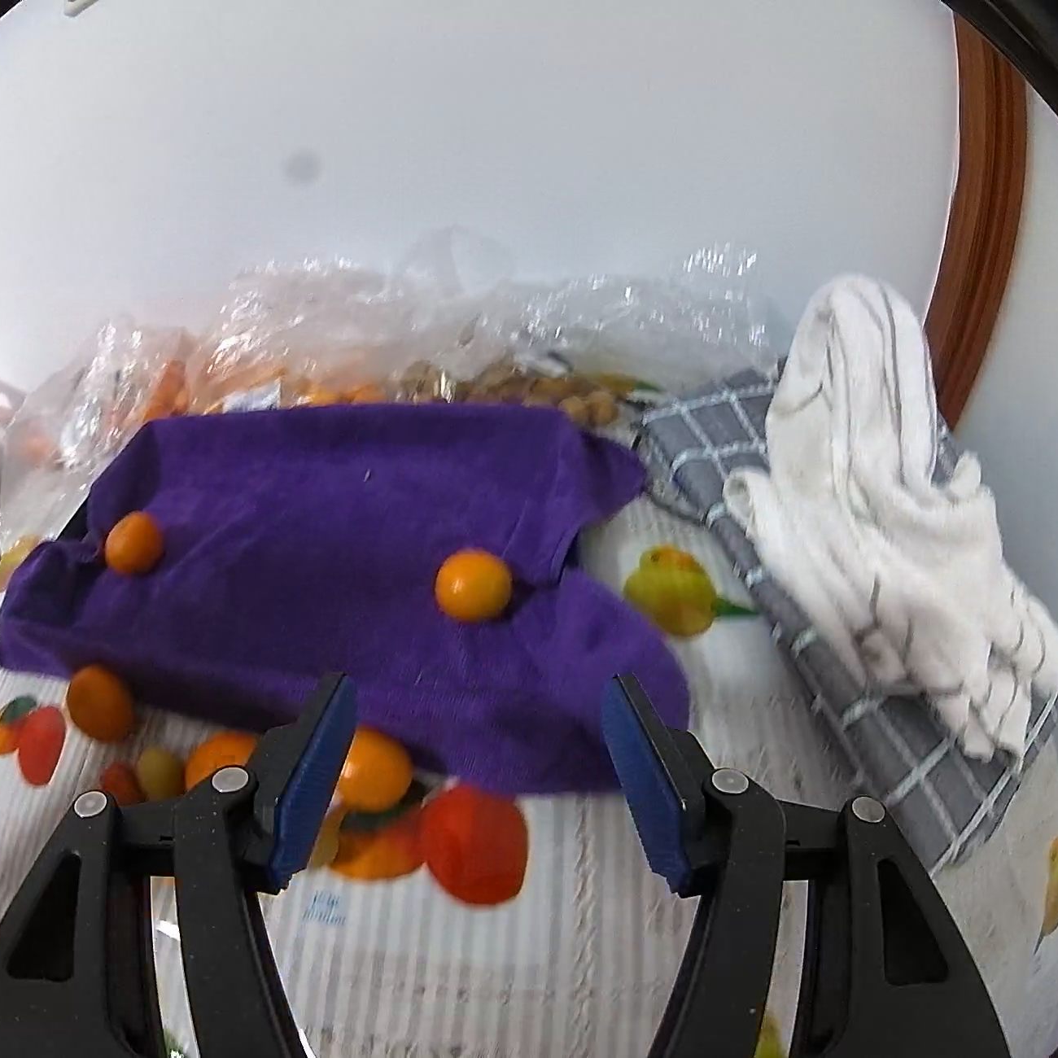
### If you covered the half of the photo that doesn't show the part of the white towel located at 892,560, which half would stay visible, right or left?
right

### Viewed in portrait after a clockwise quarter-turn, does the grey checked cloth located at 883,751 lie toward the top or bottom?
bottom

